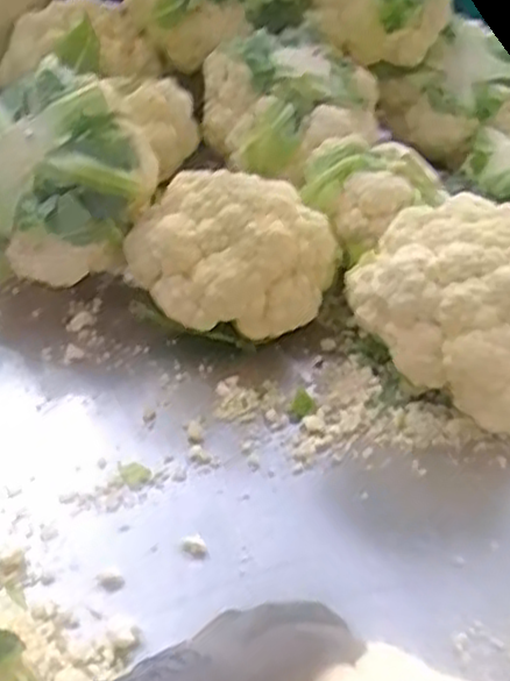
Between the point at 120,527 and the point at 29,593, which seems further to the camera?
the point at 120,527

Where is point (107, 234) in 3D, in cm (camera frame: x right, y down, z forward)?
(-12.1, -8.7, 65.0)

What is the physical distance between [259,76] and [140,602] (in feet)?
1.759

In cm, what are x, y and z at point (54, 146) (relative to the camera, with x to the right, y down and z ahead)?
(-16.3, -15.7, 63.3)

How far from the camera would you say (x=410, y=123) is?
0.945m

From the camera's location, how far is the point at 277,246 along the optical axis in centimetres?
61.9

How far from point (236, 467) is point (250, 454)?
0.054ft

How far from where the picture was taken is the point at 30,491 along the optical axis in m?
0.548

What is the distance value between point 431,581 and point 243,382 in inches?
8.08

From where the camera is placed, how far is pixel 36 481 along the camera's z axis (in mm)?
554

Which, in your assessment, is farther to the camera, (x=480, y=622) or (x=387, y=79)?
(x=387, y=79)

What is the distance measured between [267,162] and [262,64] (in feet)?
0.350

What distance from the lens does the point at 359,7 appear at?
850 mm

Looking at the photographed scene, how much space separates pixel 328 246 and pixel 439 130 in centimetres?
35.7

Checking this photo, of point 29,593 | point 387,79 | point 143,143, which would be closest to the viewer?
point 29,593

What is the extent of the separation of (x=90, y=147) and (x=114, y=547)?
0.313 m

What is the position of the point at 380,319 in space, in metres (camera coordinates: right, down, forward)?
(0.096, -0.017, 0.627)

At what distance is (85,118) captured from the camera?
2.095 ft

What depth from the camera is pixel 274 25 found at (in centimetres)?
86.5

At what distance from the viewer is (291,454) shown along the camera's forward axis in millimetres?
603

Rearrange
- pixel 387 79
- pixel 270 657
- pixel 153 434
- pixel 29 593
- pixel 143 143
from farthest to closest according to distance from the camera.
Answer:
1. pixel 387 79
2. pixel 143 143
3. pixel 153 434
4. pixel 29 593
5. pixel 270 657

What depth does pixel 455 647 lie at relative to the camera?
0.505 metres
